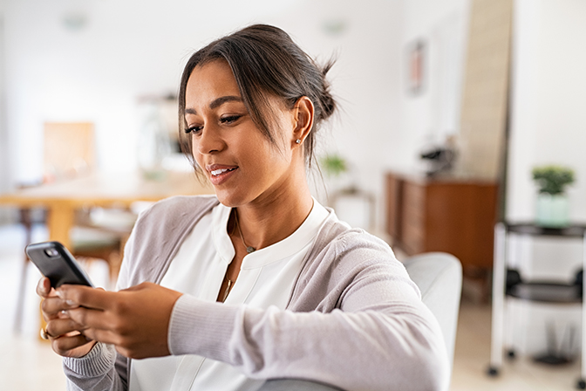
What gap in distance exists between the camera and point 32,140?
7324 millimetres

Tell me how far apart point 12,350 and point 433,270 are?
269cm

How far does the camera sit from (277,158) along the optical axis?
99 cm

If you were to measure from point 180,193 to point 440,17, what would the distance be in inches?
131

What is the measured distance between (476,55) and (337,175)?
2.75 m

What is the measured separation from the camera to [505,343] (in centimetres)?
304

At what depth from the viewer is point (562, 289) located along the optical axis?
107 inches

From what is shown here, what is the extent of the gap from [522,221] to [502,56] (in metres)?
1.11

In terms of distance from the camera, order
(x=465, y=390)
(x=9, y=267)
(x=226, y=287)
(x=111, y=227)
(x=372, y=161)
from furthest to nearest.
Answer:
(x=372, y=161)
(x=9, y=267)
(x=111, y=227)
(x=465, y=390)
(x=226, y=287)

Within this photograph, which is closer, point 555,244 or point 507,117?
point 555,244

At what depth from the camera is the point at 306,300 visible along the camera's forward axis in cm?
91

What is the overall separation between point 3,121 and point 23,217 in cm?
442

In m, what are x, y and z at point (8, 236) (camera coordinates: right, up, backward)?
(-3.34, -0.47, -6.54)

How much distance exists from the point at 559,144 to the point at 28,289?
3.72m

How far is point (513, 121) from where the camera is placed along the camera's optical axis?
11.0 feet

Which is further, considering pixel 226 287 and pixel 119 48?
pixel 119 48

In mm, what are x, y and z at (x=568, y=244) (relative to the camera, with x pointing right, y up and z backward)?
(1464, -261, -2961)

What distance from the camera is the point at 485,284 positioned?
3.93 meters

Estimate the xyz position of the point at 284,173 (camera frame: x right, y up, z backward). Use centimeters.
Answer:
(-2, 4, -105)

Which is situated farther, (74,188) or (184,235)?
(74,188)

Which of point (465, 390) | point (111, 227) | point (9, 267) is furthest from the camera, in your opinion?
point (9, 267)

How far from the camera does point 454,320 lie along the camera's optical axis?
116cm

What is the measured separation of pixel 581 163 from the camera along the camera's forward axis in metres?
2.97
